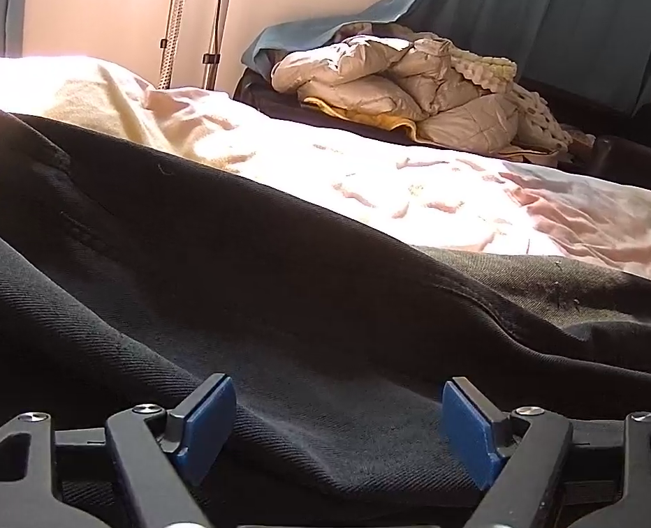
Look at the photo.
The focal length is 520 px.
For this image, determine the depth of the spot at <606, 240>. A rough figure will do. I'd say 58 centimetres.
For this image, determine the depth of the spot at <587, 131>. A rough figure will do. I'd say 179 centimetres.
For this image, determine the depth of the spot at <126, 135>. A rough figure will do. I'd say 40 centimetres.
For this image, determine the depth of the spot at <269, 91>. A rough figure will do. I'd say 127 centimetres.
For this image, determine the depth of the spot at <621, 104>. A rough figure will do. I'd say 181 centimetres.
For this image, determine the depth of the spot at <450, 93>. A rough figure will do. I'd say 124 centimetres.
